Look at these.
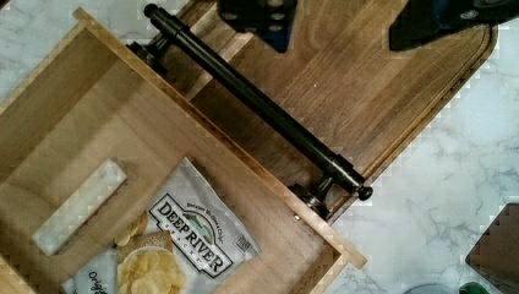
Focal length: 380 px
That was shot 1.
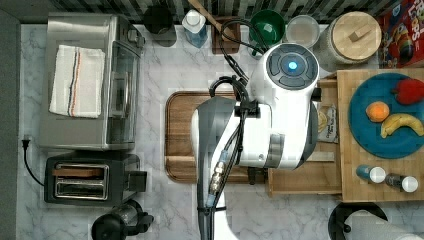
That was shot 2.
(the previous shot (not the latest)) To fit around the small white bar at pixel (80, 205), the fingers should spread 3.0 centimeters.
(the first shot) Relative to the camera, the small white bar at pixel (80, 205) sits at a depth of 40.3 centimeters.
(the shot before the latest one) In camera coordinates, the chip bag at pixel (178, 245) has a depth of 38.8 centimeters.
